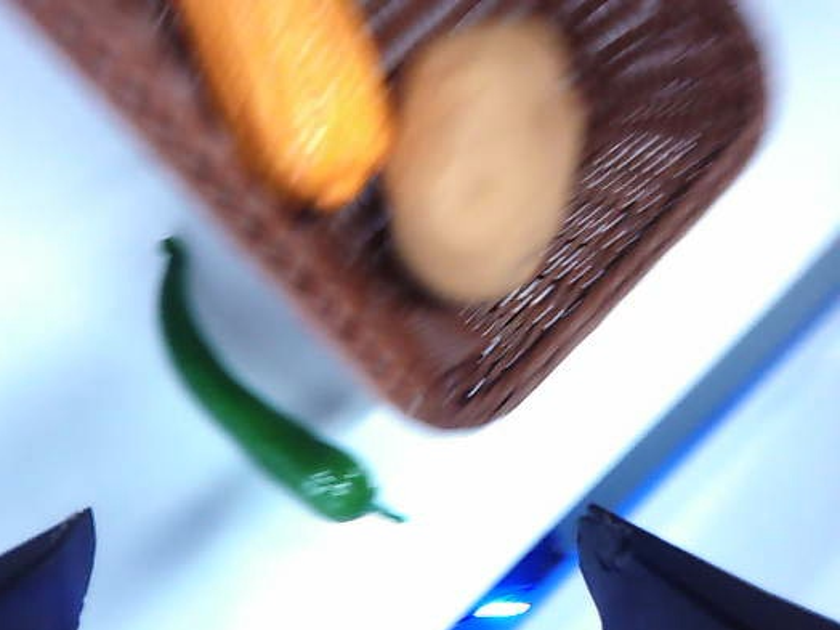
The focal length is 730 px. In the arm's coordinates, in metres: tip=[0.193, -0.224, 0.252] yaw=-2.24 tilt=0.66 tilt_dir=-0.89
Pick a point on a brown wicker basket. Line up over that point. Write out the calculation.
Brown wicker basket: pixel (667, 68)
Where the gripper would land: (264, 584)
Error right in the picture ≈ 0.159 m
Error up in the picture ≈ 0.209 m
Picture right, in the arm's axes = (cos(yaw), sin(yaw)) = (cos(-2.24), sin(-2.24)) = (-0.620, -0.784)
Picture up, in the arm's axes = (-sin(yaw), cos(yaw)) = (0.784, -0.620)
Move = error right · picture right + error up · picture up = 0.159 · (-0.620, -0.784) + 0.209 · (0.784, -0.620) = (0.065, -0.254) m
Goal = tip + move = (0.193, -0.224) + (0.065, -0.254) = (0.258, -0.478) m
Distance to move = √(0.065² + (-0.254)²) = 0.262 m
Lined up already (within 0.02 m)? 0.262 ≥ 0.02, so no
